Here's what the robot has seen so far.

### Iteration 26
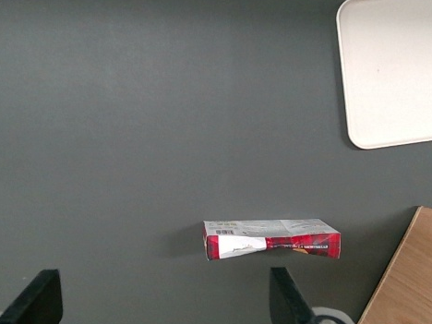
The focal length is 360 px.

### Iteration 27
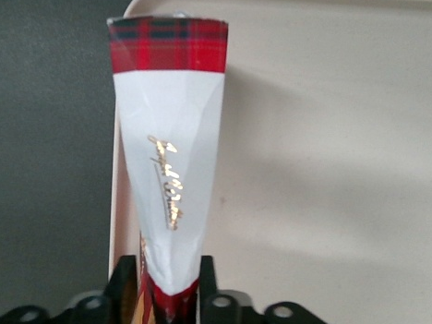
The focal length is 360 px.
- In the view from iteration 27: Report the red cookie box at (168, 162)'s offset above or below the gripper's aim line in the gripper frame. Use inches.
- 2.3 inches up
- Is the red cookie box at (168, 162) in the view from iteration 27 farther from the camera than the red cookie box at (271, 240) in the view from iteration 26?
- No
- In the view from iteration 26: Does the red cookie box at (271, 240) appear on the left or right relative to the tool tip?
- Right
